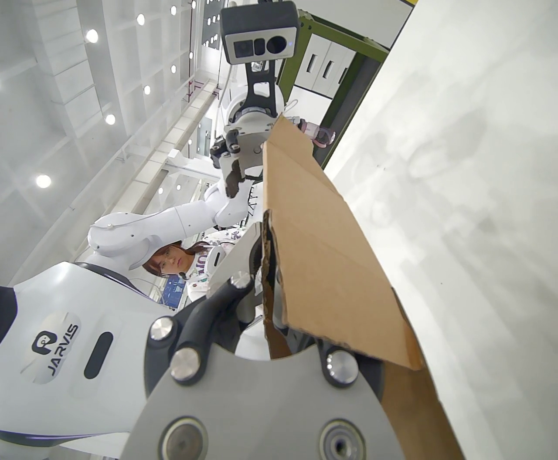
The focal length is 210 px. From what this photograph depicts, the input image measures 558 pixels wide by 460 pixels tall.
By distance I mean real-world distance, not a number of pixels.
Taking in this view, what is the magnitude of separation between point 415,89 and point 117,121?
570.4 centimetres

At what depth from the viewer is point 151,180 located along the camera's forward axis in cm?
487.9

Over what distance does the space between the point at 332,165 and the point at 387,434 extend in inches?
21.78

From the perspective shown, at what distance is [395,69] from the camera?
34.6cm

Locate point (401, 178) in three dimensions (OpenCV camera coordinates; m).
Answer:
(0.185, -0.057, 0.294)

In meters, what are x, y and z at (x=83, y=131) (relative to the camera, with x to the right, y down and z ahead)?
(-3.579, -1.631, 3.687)

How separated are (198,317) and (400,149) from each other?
0.350m

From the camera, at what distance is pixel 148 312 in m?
0.397

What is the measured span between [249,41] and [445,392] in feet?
1.199

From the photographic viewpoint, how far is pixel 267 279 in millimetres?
94

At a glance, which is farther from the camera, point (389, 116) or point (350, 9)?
point (350, 9)

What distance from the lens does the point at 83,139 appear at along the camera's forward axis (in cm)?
371.1

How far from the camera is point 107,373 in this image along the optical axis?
30.5 cm

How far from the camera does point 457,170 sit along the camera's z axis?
21.3 centimetres

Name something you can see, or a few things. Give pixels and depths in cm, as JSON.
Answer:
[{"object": "carton wall", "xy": [323, 252], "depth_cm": 8.9}]

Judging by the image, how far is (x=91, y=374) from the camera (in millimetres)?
290

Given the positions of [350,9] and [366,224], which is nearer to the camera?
[366,224]

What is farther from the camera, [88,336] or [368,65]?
[368,65]
